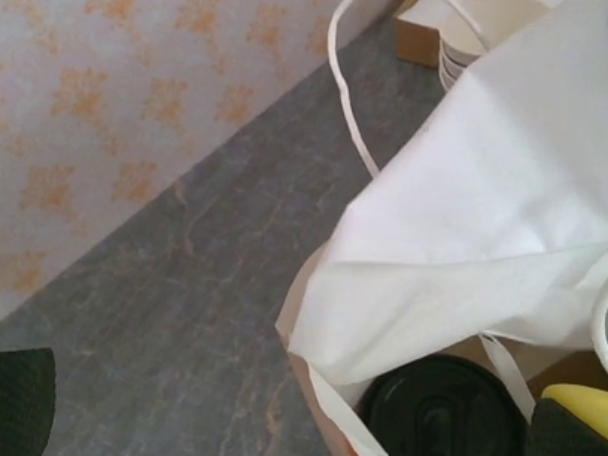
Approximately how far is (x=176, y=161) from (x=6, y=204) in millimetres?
184

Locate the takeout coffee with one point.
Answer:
(444, 431)

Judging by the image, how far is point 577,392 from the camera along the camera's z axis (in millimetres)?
86

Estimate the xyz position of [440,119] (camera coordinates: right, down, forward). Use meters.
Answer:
(0.046, -0.037, 0.198)

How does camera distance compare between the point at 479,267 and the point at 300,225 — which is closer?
the point at 479,267

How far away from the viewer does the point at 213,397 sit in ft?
1.62

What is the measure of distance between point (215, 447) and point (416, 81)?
0.45m

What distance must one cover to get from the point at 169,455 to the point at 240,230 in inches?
8.66

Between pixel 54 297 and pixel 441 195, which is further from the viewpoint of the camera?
pixel 54 297

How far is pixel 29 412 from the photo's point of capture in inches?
3.56

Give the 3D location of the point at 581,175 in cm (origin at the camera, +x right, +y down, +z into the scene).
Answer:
(9.2, -1.8, 19.7)

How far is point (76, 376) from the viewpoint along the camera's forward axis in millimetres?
526

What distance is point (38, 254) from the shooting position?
1.863 feet

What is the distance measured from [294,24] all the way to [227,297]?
12.66 inches

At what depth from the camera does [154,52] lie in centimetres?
54.5

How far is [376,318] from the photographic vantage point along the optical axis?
0.728 feet

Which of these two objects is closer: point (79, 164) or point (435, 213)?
point (435, 213)

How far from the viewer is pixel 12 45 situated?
44.7cm
